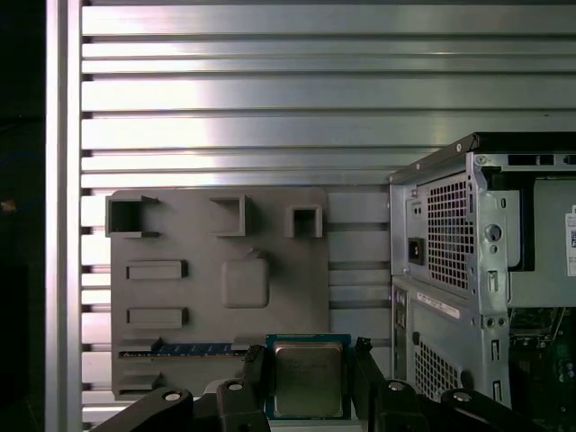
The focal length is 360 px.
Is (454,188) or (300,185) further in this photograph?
(300,185)

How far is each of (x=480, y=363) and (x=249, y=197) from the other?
0.798ft

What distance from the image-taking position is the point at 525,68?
1.225 ft

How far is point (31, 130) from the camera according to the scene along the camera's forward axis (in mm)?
1220

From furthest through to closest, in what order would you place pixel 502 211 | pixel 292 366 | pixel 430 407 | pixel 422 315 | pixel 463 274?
pixel 422 315
pixel 463 274
pixel 502 211
pixel 292 366
pixel 430 407

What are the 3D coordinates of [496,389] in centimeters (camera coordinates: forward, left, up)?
(19.4, -11.5, -9.2)

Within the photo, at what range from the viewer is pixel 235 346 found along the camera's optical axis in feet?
1.117

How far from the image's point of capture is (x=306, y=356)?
0.492 ft

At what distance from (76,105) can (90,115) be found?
0.054ft

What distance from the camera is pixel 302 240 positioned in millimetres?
361

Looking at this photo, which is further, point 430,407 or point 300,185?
point 300,185

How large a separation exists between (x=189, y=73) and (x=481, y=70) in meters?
0.307

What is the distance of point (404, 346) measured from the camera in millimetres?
319

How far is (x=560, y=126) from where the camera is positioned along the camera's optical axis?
0.373 m

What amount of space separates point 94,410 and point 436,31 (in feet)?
1.738

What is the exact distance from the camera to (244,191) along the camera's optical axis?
14.32 inches

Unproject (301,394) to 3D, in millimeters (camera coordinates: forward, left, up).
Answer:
(150, -6, -73)

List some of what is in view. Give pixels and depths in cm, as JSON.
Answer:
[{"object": "grey fixture plate", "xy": [198, 234], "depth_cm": 35.9}, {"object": "cpu", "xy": [310, 379], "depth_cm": 15.0}]
